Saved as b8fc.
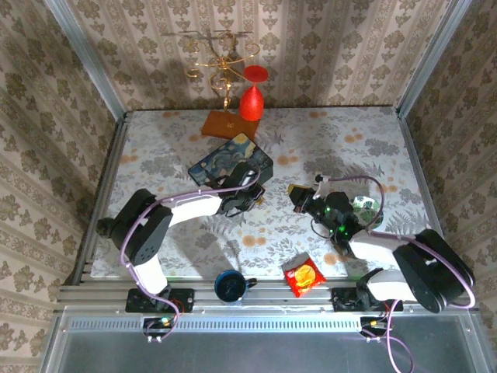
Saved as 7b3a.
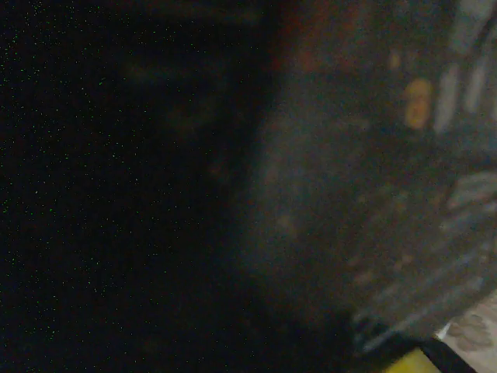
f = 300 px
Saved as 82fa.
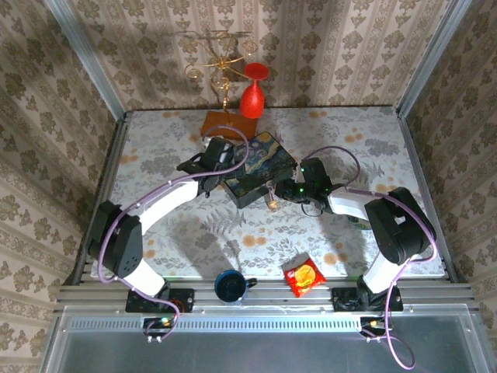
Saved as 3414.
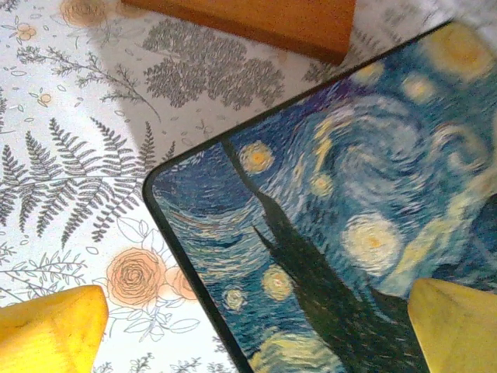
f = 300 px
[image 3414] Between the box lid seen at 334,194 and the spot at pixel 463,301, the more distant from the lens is the box lid seen at 334,194.
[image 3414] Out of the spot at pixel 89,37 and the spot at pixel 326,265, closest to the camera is the spot at pixel 326,265.
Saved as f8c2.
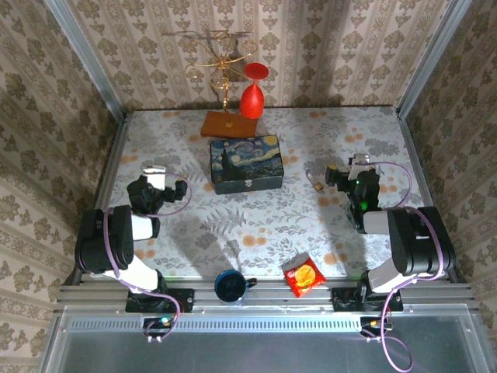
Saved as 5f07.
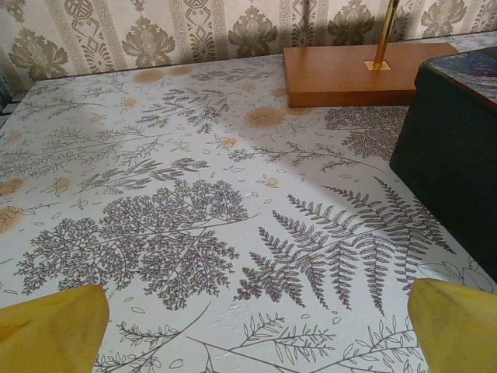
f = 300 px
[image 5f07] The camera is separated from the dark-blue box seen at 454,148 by 18.2 cm.
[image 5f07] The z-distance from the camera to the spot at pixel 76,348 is 8.2 cm.
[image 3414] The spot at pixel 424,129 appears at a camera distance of 17.6 cm.
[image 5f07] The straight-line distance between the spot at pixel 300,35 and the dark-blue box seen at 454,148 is 31.6 cm.
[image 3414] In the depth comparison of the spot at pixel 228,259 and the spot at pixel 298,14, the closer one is the spot at pixel 228,259.
